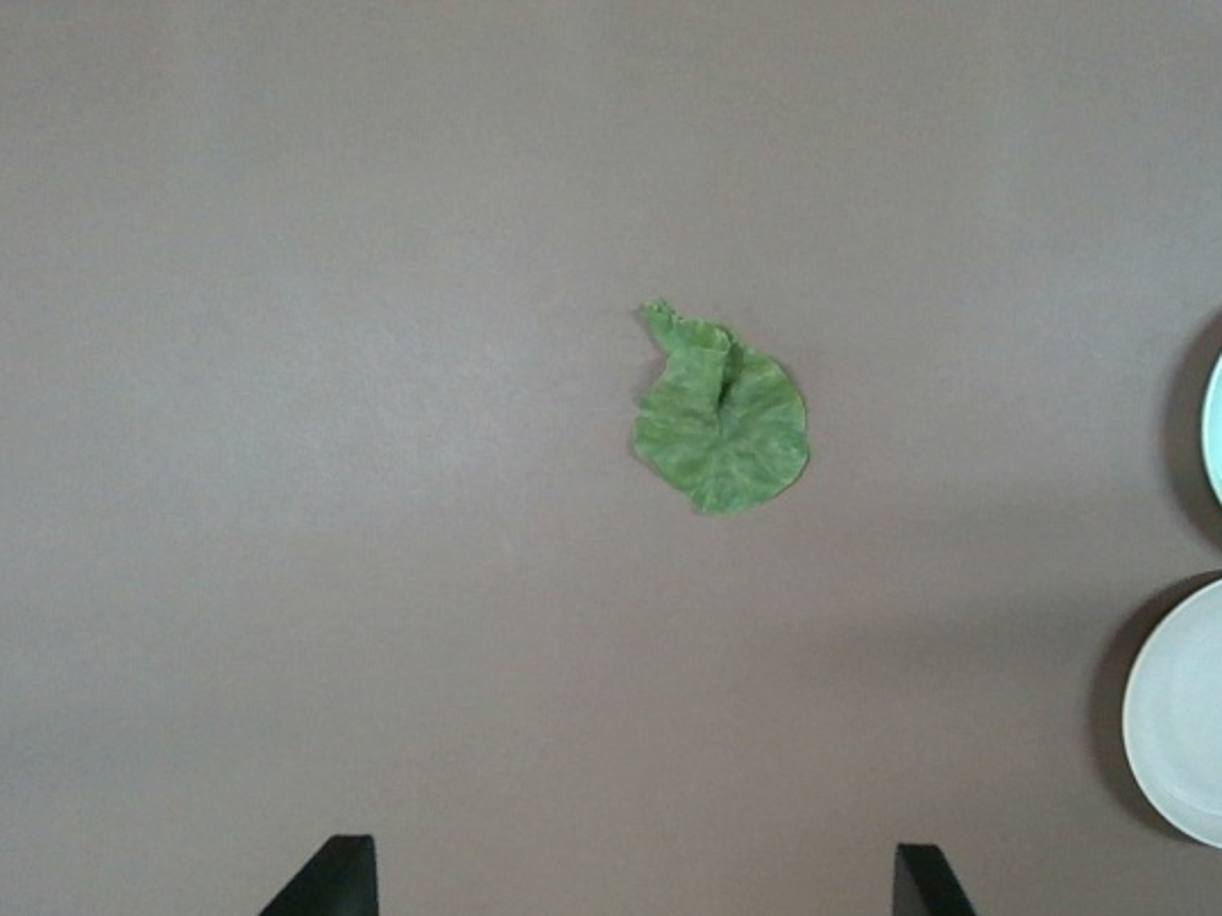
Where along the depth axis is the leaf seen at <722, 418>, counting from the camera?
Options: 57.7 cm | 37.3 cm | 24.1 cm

57.7 cm

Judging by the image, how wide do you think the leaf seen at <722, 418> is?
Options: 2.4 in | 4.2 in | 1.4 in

4.2 in

